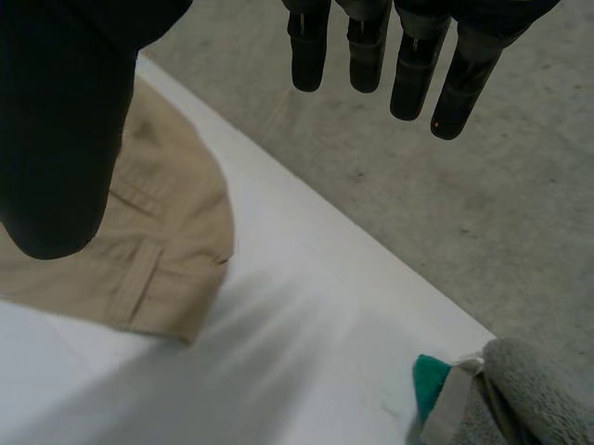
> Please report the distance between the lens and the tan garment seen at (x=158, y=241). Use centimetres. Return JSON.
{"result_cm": 29.2}
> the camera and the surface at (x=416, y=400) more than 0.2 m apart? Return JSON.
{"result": true}
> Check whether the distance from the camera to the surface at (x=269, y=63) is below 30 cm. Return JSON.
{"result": false}
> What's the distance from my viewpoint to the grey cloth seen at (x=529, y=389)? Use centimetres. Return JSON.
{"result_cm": 25.1}
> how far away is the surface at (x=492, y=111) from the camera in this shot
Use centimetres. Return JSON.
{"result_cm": 56.8}
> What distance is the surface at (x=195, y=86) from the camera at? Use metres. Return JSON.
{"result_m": 0.775}
